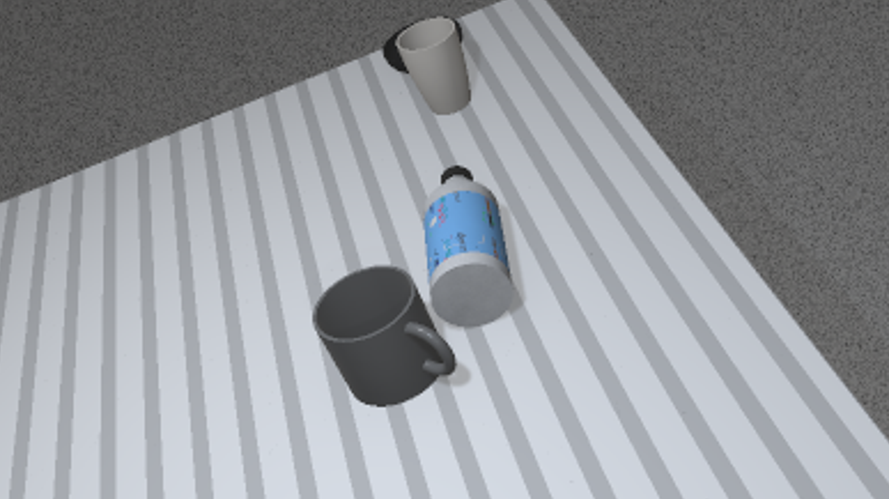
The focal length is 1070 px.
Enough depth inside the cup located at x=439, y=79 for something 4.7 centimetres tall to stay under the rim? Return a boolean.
True
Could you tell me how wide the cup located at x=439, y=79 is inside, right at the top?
5.9 centimetres
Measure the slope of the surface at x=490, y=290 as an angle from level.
90 degrees
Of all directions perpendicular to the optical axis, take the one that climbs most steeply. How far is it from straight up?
36 degrees
